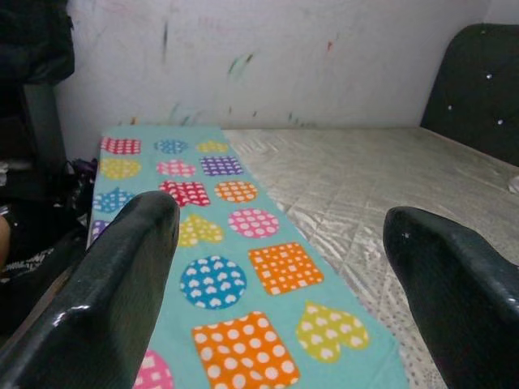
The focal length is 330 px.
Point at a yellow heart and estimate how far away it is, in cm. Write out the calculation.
Pixel: (325, 328)
Endpoints: (298, 326), (365, 346)
Size in the image = √((365 − 298)² + (346 − 326)²) = 70 px
Actual size ≈ 11.6 cm
Depth = focal length × actual size ÷ size in the image = 330 × 11.6 ÷ 70 = 54.7 cm
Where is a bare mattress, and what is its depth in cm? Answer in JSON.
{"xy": [336, 180], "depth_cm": 113.6}
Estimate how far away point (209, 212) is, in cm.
86.1
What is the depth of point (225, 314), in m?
0.583
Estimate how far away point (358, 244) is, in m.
0.821
